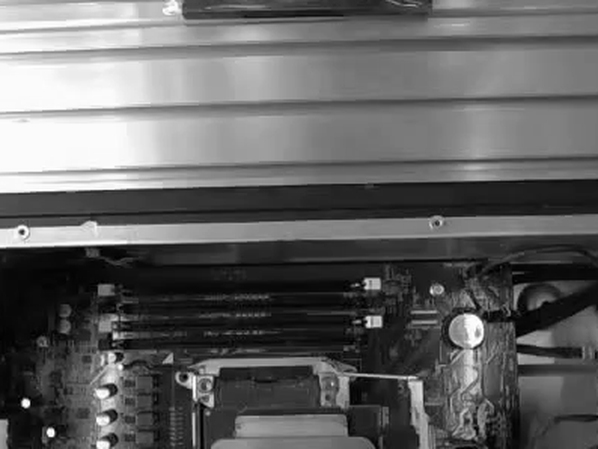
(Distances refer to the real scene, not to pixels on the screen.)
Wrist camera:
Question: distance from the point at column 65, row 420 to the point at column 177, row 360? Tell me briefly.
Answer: About 7.3 cm apart.

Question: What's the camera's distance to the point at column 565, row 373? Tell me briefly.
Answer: About 35.7 cm from the camera.

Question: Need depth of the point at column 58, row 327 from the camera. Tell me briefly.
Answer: 32.7 cm from the camera.

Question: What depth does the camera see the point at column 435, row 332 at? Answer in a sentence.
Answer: It's about 34.3 cm away.

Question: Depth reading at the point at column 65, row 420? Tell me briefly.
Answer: 32.3 cm from the camera.

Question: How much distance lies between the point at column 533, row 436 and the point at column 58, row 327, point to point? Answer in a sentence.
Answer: That's roughly 28.3 cm.

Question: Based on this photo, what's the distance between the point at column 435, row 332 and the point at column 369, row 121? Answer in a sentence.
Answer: My estimate is 13.2 cm.

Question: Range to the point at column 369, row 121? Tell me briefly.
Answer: Approximately 37.1 cm.

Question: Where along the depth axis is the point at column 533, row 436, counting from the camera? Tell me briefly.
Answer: About 34.8 cm.

